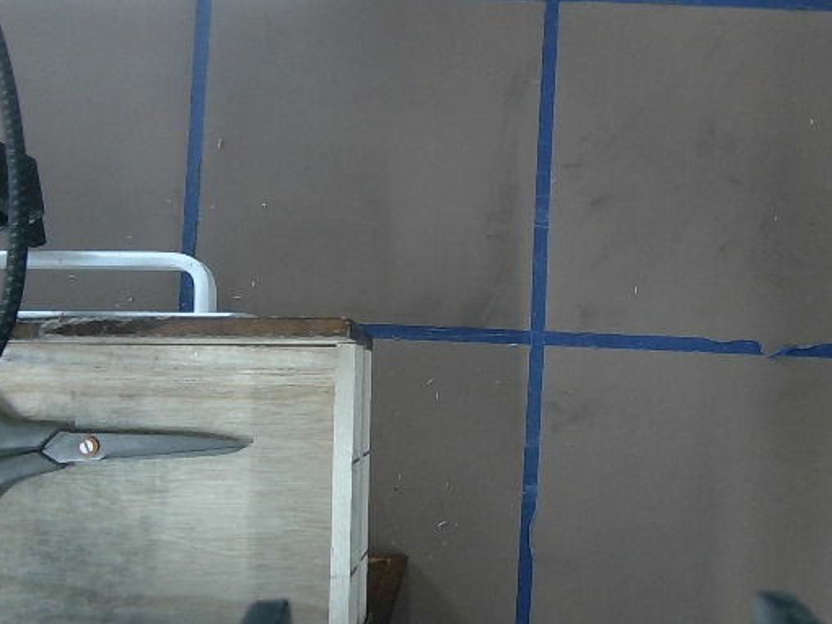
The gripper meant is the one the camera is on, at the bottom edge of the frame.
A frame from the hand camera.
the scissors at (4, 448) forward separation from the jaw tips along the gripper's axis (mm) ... 226
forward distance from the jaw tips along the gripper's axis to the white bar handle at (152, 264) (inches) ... 8.7
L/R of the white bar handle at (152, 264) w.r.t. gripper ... left
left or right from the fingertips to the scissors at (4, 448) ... left
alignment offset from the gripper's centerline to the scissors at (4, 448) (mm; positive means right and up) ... (-251, -22)
